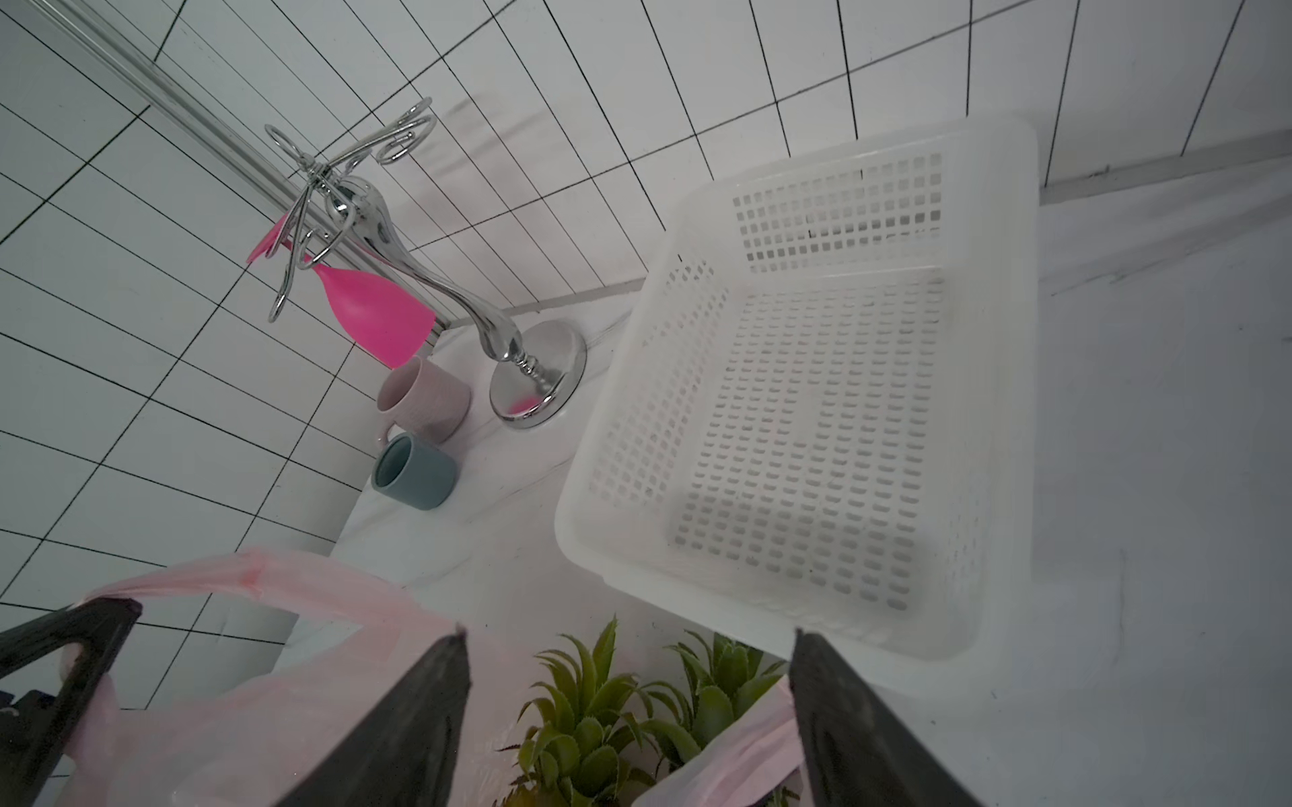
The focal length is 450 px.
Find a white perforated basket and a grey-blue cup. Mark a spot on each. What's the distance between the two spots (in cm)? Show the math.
White perforated basket: at (801, 480), depth ≈ 35.4 cm
Grey-blue cup: at (414, 472), depth ≈ 54.6 cm
Difference in the image plane ≈ 39.3 cm
Depth difference = 54.6 − 35.4 = 19.2 cm
Total distance = √(difference in the image plane² + depth difference²) = √(39.3² + 19.2²) = 43.7 cm
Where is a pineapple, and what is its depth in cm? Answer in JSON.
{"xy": [572, 766], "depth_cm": 26.8}
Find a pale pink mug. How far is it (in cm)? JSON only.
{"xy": [424, 399], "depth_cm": 60.7}
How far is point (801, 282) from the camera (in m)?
0.441
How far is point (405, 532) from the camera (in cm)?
59.6
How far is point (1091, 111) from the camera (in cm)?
32.4
